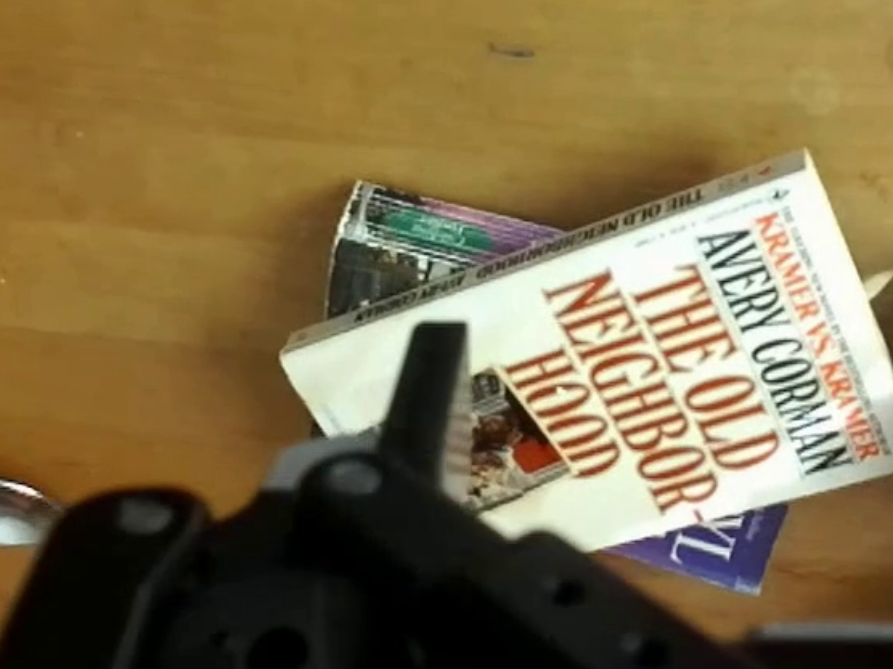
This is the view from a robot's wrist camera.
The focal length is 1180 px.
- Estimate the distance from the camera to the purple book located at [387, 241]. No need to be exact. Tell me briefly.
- Approximately 15 in.
